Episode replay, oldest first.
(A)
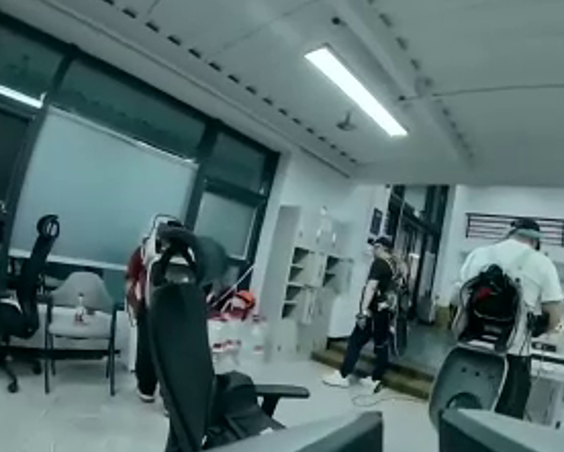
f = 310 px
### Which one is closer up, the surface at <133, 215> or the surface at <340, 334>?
Between the surface at <340, 334> and the surface at <133, 215>, the nearer to the camera turns out to be the surface at <133, 215>.

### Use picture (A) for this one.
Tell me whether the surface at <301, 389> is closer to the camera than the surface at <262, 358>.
Yep

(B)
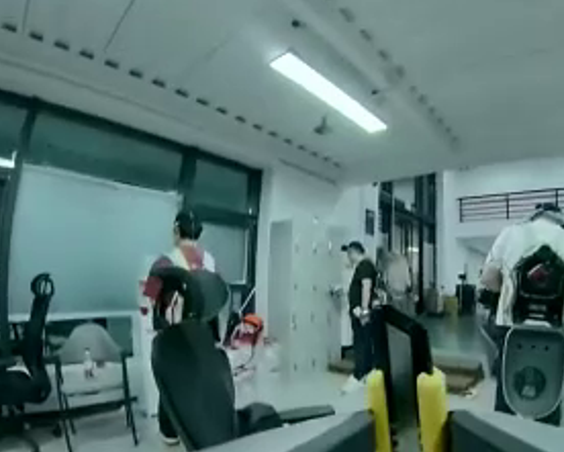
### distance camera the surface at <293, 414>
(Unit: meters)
Along the camera's viewing axis, the surface at <293, 414> is 1.09 m out.

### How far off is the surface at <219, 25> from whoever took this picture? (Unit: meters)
The distance between the lens and the surface at <219, 25> is 2.16 m.

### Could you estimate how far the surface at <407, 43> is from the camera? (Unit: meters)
From the viewpoint of this photo, the surface at <407, 43> is 1.98 m away.

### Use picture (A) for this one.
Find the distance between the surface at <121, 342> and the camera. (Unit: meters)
The z-distance from the camera to the surface at <121, 342> is 2.72 m.

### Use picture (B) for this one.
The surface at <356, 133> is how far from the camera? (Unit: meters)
Looking through the camera, the surface at <356, 133> is about 3.54 m away.

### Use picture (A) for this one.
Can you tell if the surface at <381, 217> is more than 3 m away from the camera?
Yep

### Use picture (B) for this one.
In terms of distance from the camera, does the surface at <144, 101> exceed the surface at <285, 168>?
Nope

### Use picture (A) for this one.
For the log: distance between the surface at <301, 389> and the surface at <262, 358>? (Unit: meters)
The vector from the surface at <301, 389> to the surface at <262, 358> has a length of 2.25 m.

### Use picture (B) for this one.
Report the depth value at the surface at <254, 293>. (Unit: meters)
The depth of the surface at <254, 293> is 3.87 m.

